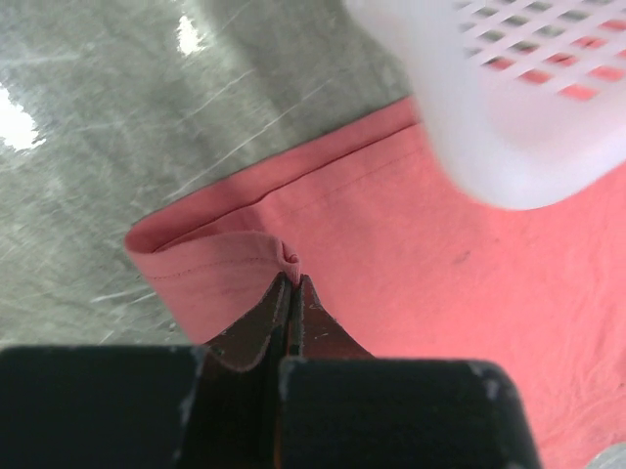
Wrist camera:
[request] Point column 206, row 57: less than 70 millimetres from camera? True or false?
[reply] false
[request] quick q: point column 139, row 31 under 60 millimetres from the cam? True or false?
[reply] false
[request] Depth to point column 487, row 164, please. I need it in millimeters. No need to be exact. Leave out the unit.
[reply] 81
